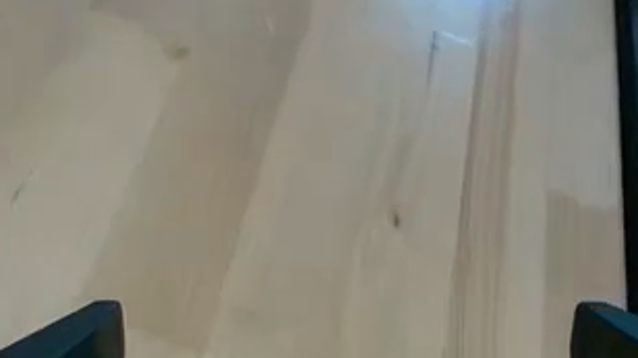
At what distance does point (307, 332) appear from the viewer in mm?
257

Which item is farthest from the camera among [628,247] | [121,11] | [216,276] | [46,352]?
[628,247]

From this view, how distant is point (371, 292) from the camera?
10.88 inches

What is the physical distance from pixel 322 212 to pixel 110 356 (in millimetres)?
192

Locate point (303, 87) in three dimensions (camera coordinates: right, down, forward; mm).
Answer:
(-8, -42, 317)

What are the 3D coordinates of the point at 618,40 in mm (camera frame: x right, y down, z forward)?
(189, -88, 441)

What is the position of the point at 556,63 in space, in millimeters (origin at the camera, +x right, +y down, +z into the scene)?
(136, -67, 398)

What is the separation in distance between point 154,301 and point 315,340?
0.209 feet

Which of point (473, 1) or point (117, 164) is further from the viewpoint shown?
point (473, 1)

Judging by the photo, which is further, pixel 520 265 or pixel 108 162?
pixel 520 265

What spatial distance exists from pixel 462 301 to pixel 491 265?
2.6 cm

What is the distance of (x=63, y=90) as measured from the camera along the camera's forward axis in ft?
0.88

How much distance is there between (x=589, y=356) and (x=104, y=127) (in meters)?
0.21

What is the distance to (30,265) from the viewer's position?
0.753 feet

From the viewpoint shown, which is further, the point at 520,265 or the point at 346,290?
the point at 520,265

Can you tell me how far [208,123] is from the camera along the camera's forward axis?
0.29m

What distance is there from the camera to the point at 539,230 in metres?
0.33

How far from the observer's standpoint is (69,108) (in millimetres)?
266

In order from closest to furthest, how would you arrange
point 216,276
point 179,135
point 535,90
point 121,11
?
1. point 216,276
2. point 179,135
3. point 121,11
4. point 535,90

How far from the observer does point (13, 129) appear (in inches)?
9.94

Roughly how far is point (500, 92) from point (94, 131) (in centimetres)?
21.5

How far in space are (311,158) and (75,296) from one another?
0.12m

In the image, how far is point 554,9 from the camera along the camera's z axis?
423 millimetres
